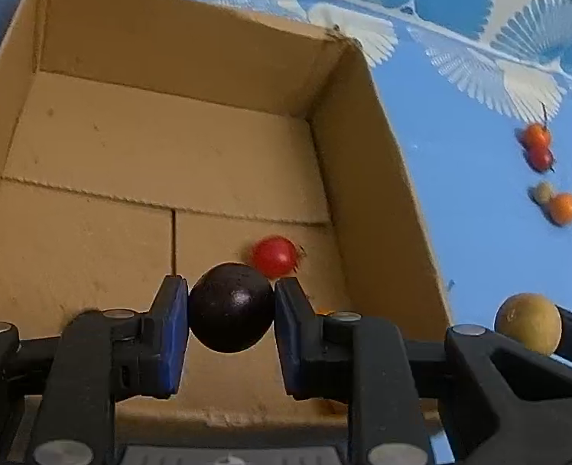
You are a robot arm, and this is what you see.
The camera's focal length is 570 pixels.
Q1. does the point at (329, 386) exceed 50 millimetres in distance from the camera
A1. Yes.

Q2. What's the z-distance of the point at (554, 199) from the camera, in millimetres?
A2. From the lens, the point at (554, 199) is about 610 millimetres away.

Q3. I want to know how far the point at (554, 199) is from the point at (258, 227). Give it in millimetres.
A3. The estimated distance from the point at (258, 227) to the point at (554, 199) is 375 millimetres.

